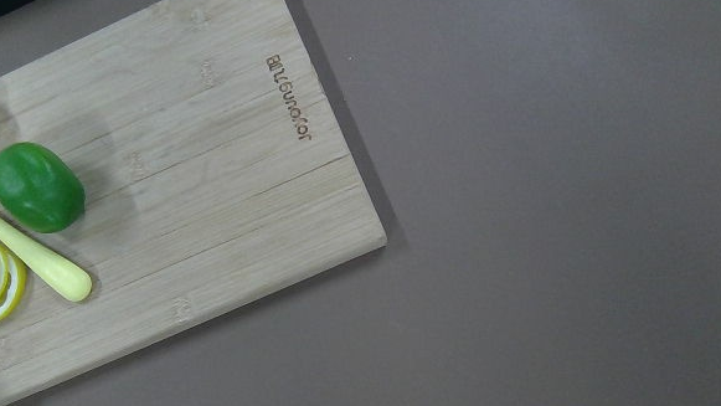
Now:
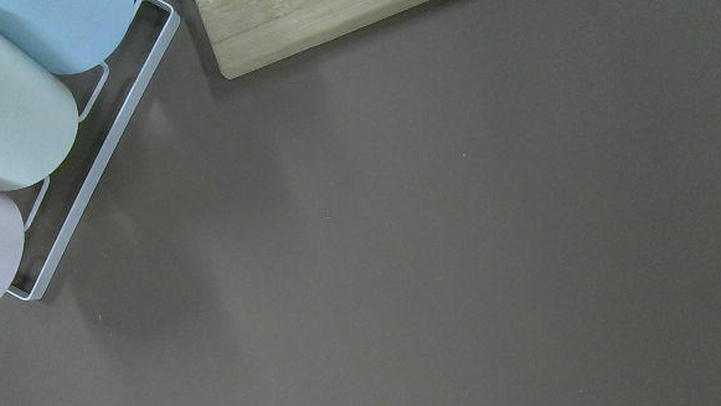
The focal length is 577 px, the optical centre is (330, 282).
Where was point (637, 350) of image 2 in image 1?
out of view
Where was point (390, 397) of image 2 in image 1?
out of view
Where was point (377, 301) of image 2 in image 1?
out of view
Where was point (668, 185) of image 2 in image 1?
out of view
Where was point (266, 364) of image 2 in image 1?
out of view
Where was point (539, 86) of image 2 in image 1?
out of view
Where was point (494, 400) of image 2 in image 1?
out of view
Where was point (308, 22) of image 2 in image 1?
[24, 377]
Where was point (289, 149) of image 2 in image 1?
out of view
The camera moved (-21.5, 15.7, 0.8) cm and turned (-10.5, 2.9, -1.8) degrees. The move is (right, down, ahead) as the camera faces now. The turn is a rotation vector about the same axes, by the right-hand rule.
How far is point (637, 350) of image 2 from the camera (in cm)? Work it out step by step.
In image 1: out of view, so can't triangulate
Depth by eye ~ 37.7 cm
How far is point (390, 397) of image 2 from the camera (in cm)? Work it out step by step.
In image 1: out of view, so can't triangulate
Depth by eye ~ 39.2 cm
